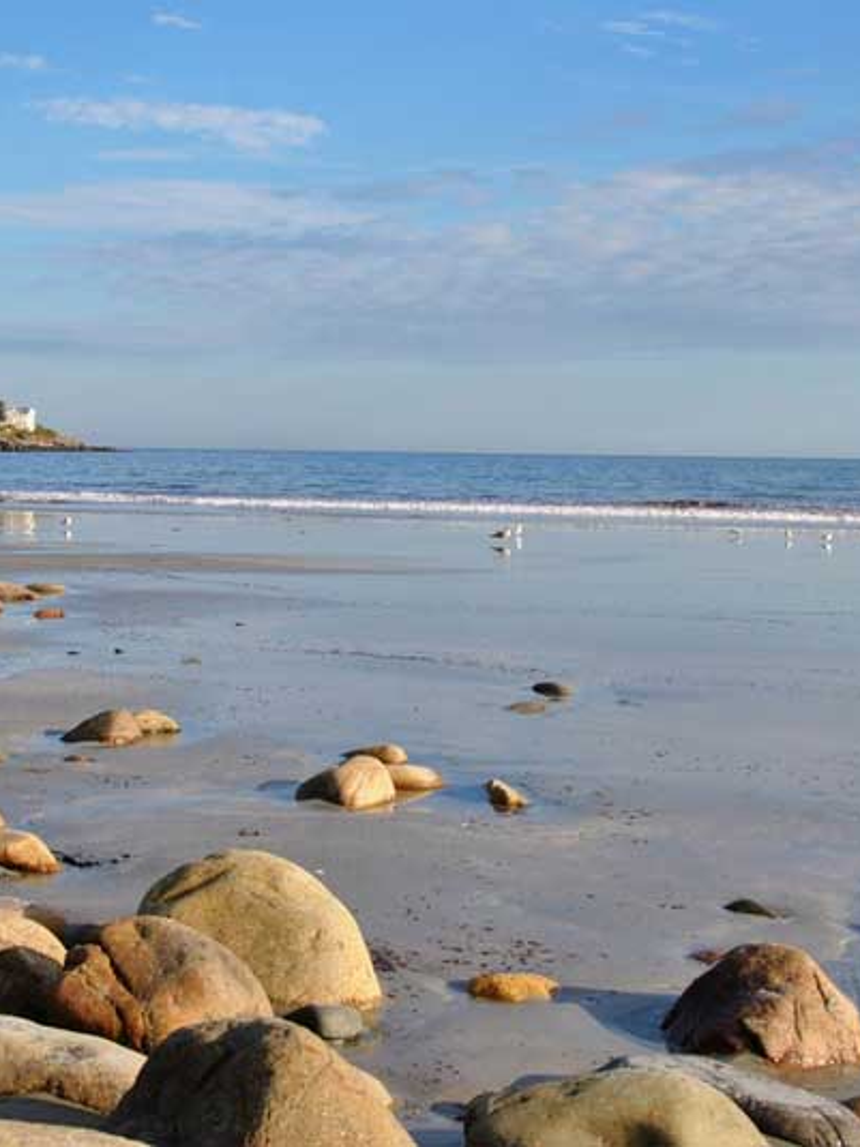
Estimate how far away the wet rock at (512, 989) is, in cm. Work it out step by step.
Edges: (466, 987), (559, 987)
Physical span ≈ 34.4 cm
Span in pixels = 559 - 466 = 93 px
Focal length ≈ 1630 px
Depth = focal length * physical span / span in pixels = 1630 * 34.4 / 93 = 602.9 cm
